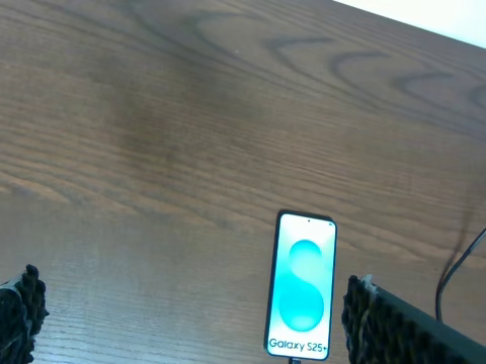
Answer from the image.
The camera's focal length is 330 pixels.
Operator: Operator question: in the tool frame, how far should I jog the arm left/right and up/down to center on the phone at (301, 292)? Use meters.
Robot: 0.119m to the right, 0.207m down
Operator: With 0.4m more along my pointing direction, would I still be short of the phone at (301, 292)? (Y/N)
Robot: N
